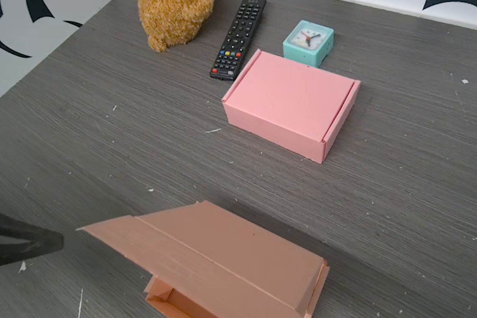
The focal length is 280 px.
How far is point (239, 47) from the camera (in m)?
0.471
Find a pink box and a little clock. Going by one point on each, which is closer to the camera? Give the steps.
Pink box: at (285, 100), depth ≈ 36.5 cm
Little clock: at (310, 41), depth ≈ 43.4 cm
Depths: 36.5 < 43.4
Answer: pink box
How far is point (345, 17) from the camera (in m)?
0.487
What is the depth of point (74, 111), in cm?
48.2
